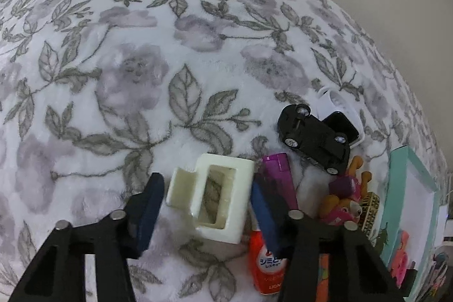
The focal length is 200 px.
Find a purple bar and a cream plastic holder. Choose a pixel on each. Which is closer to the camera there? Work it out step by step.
Purple bar: pixel (277, 170), depth ≈ 13.5 cm
Cream plastic holder: pixel (233, 173), depth ≈ 11.4 cm
Depths: 11.4 < 13.5
Closer: cream plastic holder
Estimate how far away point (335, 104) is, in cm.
17.4
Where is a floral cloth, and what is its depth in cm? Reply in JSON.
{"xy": [129, 58], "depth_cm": 15.6}
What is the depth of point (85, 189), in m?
0.117
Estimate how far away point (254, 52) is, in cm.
18.1
